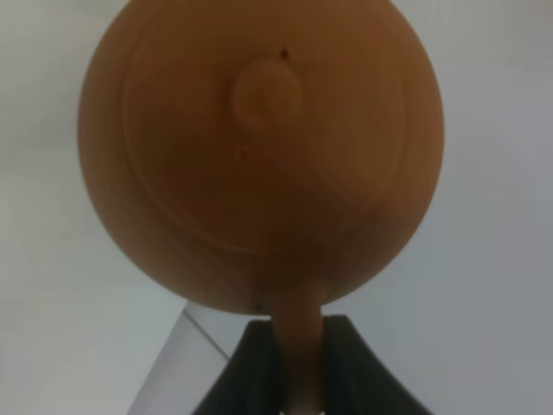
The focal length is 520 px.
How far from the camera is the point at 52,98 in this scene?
0.190m

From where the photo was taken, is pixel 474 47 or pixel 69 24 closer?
pixel 69 24

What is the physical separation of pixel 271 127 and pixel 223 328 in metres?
0.310

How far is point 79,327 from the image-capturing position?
0.302m

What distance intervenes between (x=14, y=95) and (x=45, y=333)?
0.491 ft

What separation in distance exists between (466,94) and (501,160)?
4.2cm

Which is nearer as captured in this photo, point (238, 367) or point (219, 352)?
point (238, 367)

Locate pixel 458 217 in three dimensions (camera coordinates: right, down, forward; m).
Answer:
(0.109, 0.004, 0.311)

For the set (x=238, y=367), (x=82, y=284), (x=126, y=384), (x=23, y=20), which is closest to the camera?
(x=238, y=367)

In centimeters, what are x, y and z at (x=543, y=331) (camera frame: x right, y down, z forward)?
(16.2, 7.3, 31.7)

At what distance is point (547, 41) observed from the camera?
271 mm

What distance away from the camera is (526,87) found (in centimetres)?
28.0

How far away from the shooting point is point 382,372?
3.55 inches

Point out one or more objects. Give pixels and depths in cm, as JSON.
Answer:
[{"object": "loop handle", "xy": [298, 333], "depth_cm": 10.5}]

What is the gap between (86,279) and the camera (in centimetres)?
27.7

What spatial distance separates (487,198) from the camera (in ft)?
1.001

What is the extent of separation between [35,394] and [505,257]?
0.960 feet

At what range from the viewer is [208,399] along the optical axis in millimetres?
84
